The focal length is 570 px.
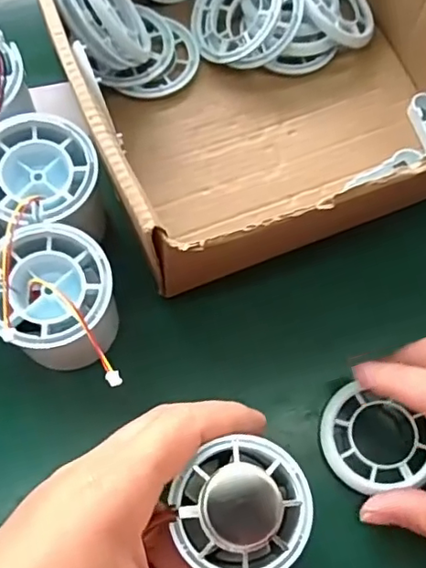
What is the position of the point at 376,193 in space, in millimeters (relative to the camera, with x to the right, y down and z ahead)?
(69, -38, 248)

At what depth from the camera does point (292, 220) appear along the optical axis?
0.242 metres

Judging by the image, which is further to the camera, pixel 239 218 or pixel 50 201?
pixel 239 218

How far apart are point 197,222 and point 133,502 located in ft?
0.517

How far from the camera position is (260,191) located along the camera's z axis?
1.045 ft

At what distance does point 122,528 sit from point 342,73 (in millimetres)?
282

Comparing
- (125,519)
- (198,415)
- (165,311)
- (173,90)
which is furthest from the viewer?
(173,90)

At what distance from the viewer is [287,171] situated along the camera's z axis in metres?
0.324

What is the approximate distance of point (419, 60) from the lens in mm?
342

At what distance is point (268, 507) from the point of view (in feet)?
0.700

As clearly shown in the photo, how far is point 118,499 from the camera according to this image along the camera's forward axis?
191mm

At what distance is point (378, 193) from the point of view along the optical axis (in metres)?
0.249

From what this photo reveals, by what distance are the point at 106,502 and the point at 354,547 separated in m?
0.131

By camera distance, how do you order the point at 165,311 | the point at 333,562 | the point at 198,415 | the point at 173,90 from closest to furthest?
the point at 198,415, the point at 333,562, the point at 165,311, the point at 173,90

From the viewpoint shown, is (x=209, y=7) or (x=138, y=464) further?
(x=209, y=7)

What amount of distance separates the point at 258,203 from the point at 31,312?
13.4 centimetres

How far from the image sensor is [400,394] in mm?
240

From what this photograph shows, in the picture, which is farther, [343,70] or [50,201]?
[343,70]

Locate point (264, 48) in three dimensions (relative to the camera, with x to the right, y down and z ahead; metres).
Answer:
(0.030, -0.131, 0.342)

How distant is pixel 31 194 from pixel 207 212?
90 mm

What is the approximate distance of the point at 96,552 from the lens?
0.183 m

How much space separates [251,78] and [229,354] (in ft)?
0.543

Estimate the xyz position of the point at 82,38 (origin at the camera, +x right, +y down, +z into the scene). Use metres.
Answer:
(-0.064, -0.119, 0.299)
